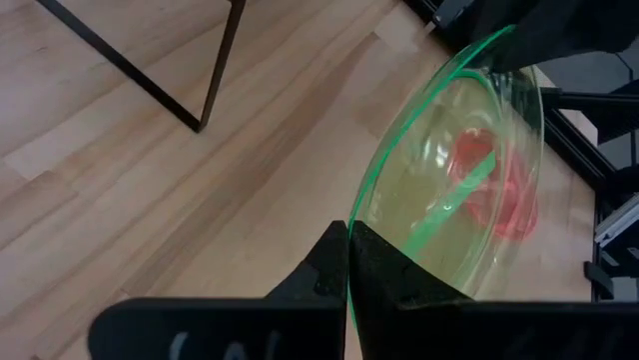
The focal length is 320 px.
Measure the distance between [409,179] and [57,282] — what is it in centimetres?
22.6

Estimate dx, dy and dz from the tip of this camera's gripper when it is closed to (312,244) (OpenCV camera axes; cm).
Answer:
(-1.9, 3.6, 18.4)

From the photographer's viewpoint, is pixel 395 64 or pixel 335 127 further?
pixel 395 64

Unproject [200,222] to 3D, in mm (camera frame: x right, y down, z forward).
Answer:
(-97, 31, 257)

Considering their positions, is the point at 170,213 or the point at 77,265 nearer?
the point at 77,265

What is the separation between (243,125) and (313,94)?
9.4 centimetres

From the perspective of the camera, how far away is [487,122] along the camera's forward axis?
15.5cm

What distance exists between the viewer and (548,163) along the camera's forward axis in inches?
21.11

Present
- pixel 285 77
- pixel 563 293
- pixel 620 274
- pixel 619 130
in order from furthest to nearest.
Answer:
pixel 619 130 > pixel 620 274 > pixel 563 293 > pixel 285 77

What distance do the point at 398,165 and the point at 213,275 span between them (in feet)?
0.573

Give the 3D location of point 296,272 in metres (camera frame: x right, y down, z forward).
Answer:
(-0.006, 0.019, 0.070)

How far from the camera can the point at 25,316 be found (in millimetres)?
193

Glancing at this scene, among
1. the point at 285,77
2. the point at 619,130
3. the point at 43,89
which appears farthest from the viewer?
the point at 619,130

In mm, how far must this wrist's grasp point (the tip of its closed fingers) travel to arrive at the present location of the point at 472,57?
96

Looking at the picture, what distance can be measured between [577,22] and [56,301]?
324 millimetres

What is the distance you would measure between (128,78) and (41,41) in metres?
0.064

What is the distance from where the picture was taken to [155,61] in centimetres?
28.8

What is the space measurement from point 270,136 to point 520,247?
0.356 metres

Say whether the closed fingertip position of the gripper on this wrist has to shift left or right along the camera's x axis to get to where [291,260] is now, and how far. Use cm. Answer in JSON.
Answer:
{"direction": "left", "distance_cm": 3.6}

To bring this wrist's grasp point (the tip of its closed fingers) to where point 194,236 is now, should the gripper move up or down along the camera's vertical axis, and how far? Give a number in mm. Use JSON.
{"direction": "down", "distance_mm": 22}

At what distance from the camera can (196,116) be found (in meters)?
0.287

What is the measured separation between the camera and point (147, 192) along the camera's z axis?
0.811 feet

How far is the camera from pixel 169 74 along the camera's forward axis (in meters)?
0.290

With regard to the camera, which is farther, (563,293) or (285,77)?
(563,293)

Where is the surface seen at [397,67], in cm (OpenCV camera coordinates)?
(10.5, -16.0, 44.5)

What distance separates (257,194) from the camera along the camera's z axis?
287mm

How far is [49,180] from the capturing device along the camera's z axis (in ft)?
0.727
